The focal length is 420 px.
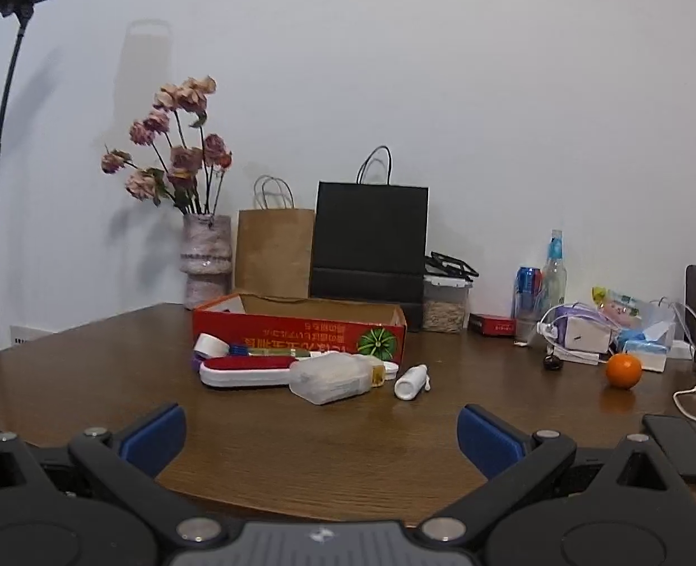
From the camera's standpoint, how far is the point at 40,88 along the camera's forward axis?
1136 mm

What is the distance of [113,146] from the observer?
1.118 meters

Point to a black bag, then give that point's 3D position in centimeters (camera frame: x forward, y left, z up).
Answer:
[370, 240], at (94.2, -5.1, 9.5)

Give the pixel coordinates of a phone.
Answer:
(681,445)

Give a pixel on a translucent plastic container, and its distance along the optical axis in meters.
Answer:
(331,379), 0.477 meters

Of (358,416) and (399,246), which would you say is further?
(399,246)

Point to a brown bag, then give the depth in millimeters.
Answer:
(275, 252), 1016 millimeters

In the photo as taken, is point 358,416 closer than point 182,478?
No

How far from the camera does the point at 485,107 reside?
0.987 metres

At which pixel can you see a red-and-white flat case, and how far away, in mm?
(247, 372), 491 mm

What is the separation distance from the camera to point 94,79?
1.109 m

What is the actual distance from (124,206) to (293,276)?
60.5 centimetres

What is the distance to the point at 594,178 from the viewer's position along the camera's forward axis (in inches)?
37.91

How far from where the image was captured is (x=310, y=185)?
106.0 centimetres

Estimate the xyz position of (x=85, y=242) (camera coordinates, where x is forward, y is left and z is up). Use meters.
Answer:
(1.156, 0.845, 0.145)

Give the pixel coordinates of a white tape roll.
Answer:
(210,347)

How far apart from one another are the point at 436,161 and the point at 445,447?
800 mm

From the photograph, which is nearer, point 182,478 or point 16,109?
point 182,478

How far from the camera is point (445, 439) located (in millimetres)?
397

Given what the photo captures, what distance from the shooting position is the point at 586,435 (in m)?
0.402

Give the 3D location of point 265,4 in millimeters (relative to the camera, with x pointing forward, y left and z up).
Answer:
(1028, 231, 836)

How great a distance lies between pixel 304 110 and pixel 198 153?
31.8 centimetres

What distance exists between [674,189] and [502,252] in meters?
0.609
